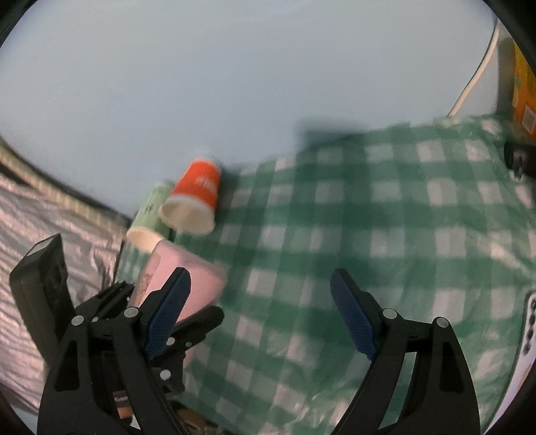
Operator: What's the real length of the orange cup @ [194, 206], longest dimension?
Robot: close to 11.9cm
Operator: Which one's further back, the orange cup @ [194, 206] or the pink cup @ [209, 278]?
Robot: the orange cup
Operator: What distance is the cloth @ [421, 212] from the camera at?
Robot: Roughly 16.0cm from the viewpoint.
